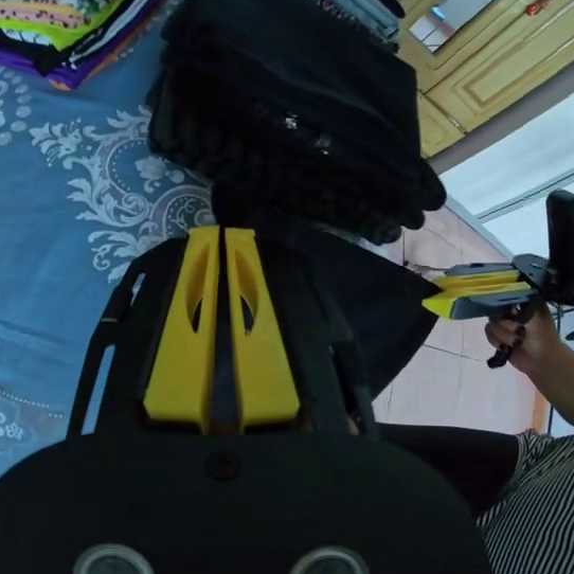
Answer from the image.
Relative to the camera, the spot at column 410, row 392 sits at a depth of 1.813m.
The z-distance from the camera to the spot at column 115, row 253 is 0.360m.
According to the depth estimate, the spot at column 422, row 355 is 1.908m from the camera.
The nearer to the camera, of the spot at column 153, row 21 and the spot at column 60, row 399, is the spot at column 60, row 399.
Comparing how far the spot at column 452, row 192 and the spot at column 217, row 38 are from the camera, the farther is the spot at column 452, row 192.
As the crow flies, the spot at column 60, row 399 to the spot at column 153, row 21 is 0.736m.
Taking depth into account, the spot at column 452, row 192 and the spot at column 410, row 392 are 1.464m apart.
